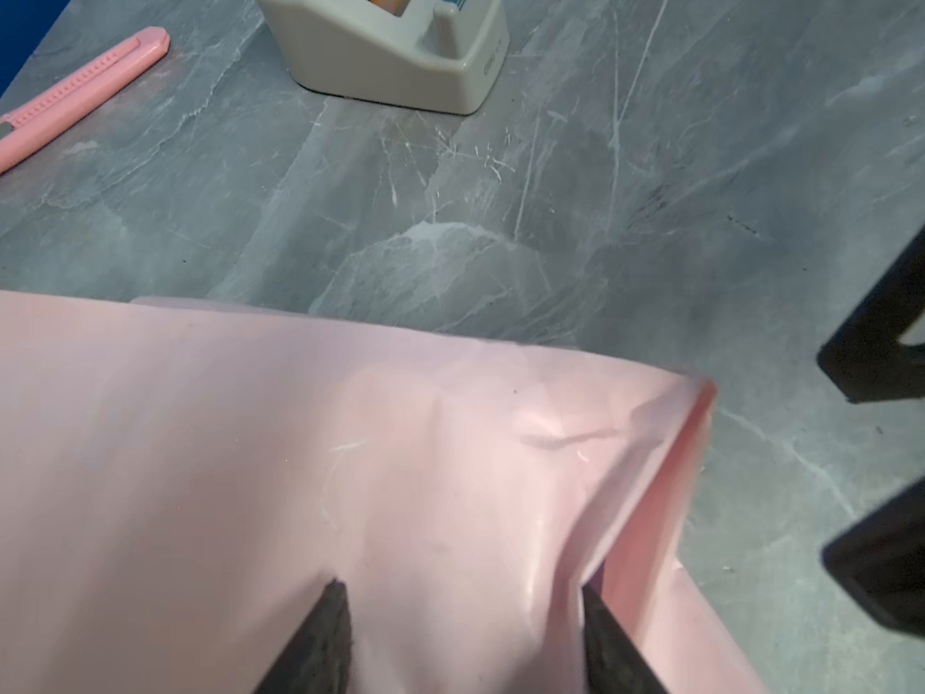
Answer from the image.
If the beige tape dispenser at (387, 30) were picked up and set down at the pink paper at (160, 464), it would have traveled across the image to the left.
the depth move for the beige tape dispenser to reach the pink paper at (160, 464), relative to the camera, is closer
If the robot picked up the pink cutter, it would carry it to the beige tape dispenser by moving it to the right in the frame.
versus the pink cutter, the pink paper at (160, 464) in camera depth: closer
Gripper direction (vertical, image) to get away from the pink cutter: down.
Vertical direction of the pink cutter from the pink paper at (160, 464) in the frame: up
